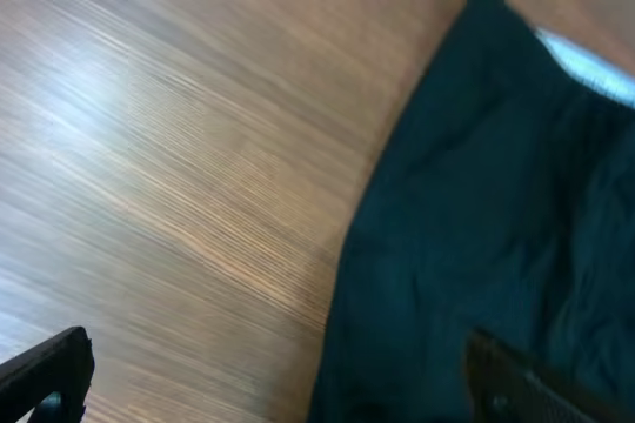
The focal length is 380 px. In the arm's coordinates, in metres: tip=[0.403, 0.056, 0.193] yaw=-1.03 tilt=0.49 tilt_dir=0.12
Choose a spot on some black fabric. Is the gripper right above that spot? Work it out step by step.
Black fabric: pixel (499, 244)
Spot straight below the gripper: (222, 252)
Error right in the image: about 0.246 m
Error up in the image: about 0.004 m
Image right, in the arm's axes = (cos(yaw), sin(yaw)) = (cos(-1.03), sin(-1.03)) = (0.515, -0.857)
Image up, in the arm's axes = (-sin(yaw), cos(yaw)) = (0.857, 0.515)
Move = error right * image right + error up * image up = 0.246 * (0.515, -0.857) + 0.004 * (0.857, 0.515) = (0.130, -0.209) m
Target = tip + move = (0.403, 0.056) + (0.130, -0.209) = (0.533, -0.153) m
Length of the move = sqrt(0.130^2 + (-0.209)^2) = 0.246 m
Lined up (within 0.02 m)? 0.246 >= 0.02, so no
